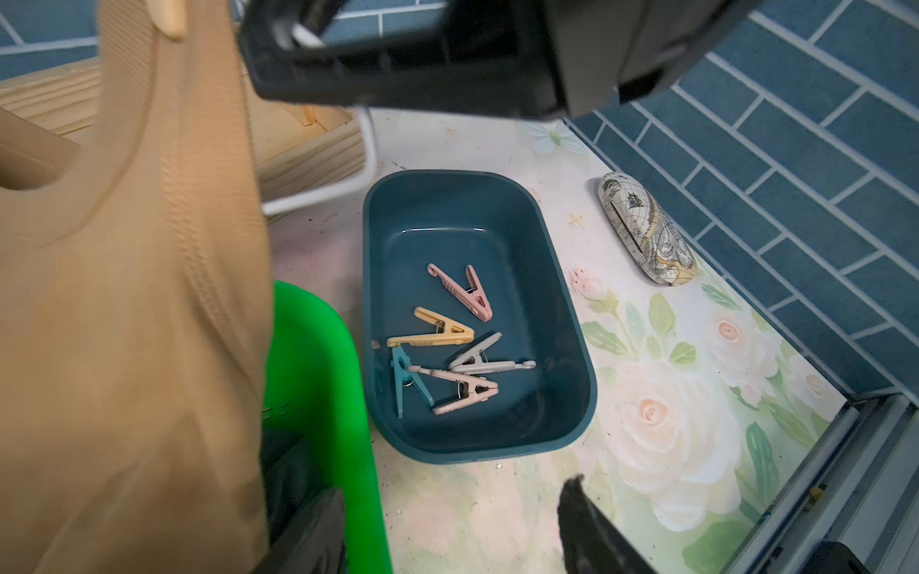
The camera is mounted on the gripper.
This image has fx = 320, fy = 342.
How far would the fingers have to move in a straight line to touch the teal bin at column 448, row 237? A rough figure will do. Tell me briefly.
Around 28 cm to the teal bin at column 448, row 237.
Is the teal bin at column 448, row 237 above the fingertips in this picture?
Yes.
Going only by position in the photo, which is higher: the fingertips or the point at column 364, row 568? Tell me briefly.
In the photo, the fingertips appear higher than the point at column 364, row 568.
